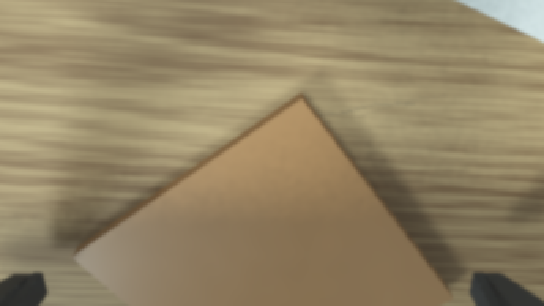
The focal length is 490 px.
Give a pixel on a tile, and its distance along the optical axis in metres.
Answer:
[267,257], 0.118 metres

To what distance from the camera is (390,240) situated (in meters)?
0.12

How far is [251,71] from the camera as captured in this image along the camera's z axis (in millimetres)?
102

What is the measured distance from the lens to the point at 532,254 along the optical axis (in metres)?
0.12

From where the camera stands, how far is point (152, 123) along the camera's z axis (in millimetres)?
107

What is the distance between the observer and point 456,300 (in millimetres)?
129

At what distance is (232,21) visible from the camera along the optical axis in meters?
0.10

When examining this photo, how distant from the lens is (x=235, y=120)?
10.7 cm
